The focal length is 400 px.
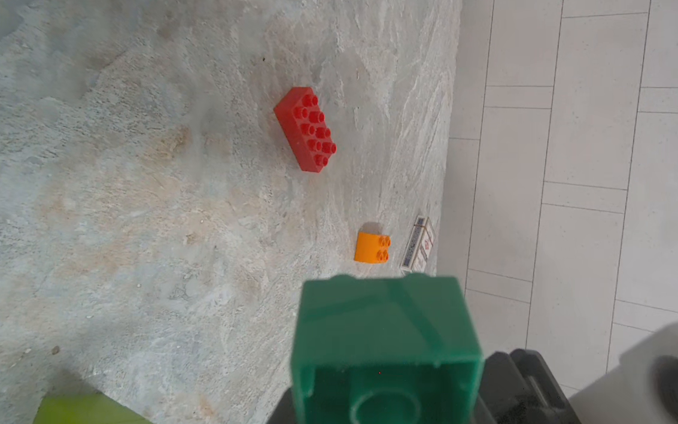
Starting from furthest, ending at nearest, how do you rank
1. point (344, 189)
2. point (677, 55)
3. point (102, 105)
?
point (677, 55), point (344, 189), point (102, 105)

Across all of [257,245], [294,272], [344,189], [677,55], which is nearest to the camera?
[257,245]

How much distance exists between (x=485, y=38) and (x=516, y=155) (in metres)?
0.212

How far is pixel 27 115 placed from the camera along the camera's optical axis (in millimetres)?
190

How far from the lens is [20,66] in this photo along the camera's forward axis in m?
0.184

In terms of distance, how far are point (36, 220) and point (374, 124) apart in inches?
12.55

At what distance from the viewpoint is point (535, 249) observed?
2.277 feet

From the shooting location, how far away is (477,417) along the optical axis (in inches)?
3.21

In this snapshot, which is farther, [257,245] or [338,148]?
[338,148]

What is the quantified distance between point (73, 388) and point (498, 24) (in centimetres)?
73.6

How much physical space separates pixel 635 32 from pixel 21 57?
0.749m

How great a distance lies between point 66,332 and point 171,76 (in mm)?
134

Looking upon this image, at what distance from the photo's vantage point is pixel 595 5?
1.951 ft

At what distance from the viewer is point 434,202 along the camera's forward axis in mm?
662

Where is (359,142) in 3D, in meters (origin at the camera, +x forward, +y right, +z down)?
(0.427, 0.024, -0.069)

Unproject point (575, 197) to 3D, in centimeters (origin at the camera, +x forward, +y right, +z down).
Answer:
(64.8, 40.9, -2.1)

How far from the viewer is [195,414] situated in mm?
304

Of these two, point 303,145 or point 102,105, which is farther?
point 303,145

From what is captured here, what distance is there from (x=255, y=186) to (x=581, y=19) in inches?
24.57

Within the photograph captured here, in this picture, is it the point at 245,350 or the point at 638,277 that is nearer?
the point at 245,350

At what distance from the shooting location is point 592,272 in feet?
2.125

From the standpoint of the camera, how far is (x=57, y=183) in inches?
8.08

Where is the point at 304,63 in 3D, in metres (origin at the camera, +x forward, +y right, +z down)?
(0.333, -0.028, -0.117)
